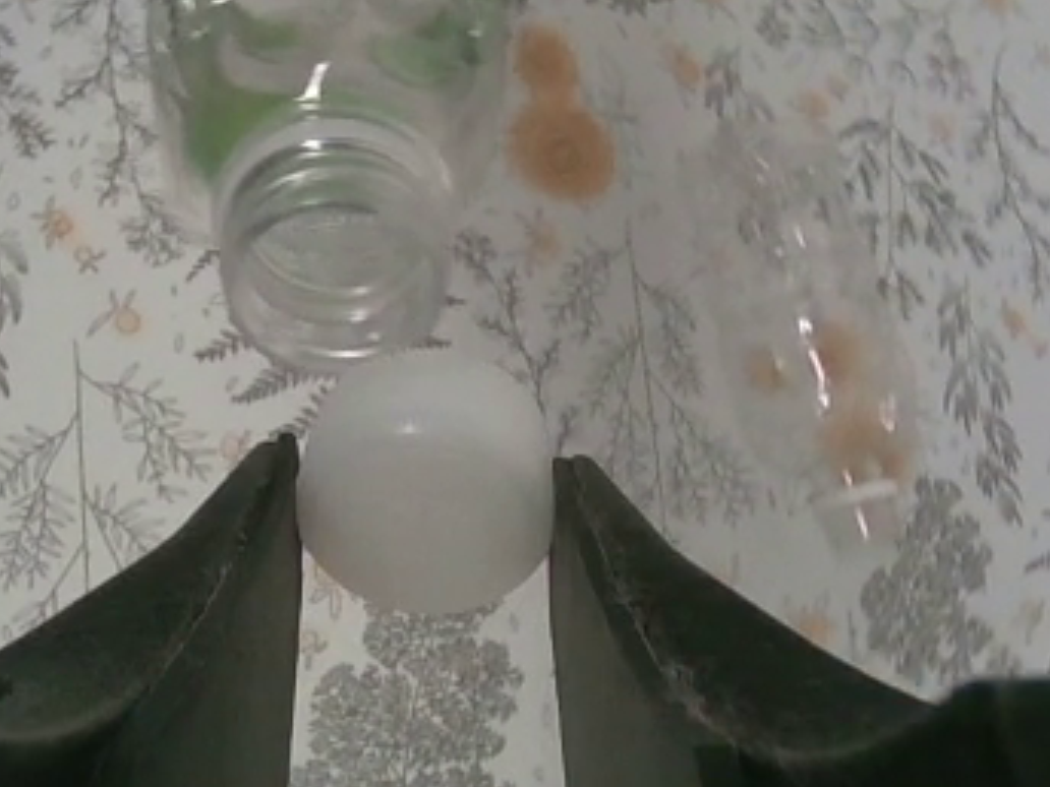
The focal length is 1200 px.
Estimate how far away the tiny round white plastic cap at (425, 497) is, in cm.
14.5
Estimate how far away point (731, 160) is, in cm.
51.5
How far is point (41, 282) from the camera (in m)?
0.410
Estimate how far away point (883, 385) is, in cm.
49.8
